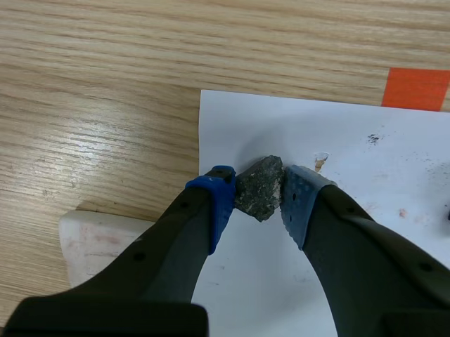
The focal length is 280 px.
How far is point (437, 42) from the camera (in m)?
0.091
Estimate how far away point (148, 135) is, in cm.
12.2
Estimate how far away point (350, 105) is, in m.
0.103
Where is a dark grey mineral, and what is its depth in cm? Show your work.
Pixel: (258, 185)
Opposite edges: (236, 184), (280, 190)
Size in pixels = √((280 − 236)² + (190 − 184)²) = 44 px
Real size ≈ 2.1 cm
Distance = focal length × real size / size in pixels = 280 × 2.1 / 44 = 13.4 cm
